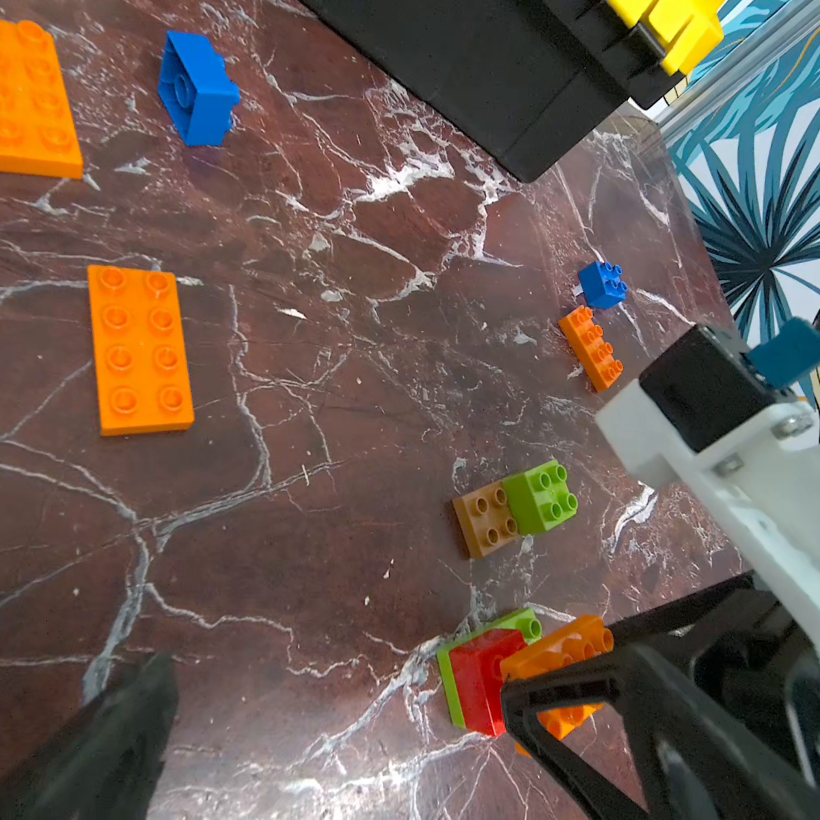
<question>Give the along-axis distance from the fingertip plane to the small blue brick seen at x=199, y=92. Use a full sentence.</question>
<answer>The forward offset of the small blue brick seen at x=199, y=92 from the gripper's fingertips along the approach axis is 0.187 metres.</answer>
<question>Figure out the distance from the fingertips to the lime green brick seen at x=544, y=505. Use a full sentence.</question>
<answer>The straight-line distance between the gripper tips and the lime green brick seen at x=544, y=505 is 0.179 metres.</answer>
<question>How far should the hand move laterally to line up with the small blue brick seen at x=199, y=92? Use a full sentence.</question>
<answer>Centering the tool tip on the small blue brick seen at x=199, y=92 calls for a sideways translation of 0.090 metres left.</answer>
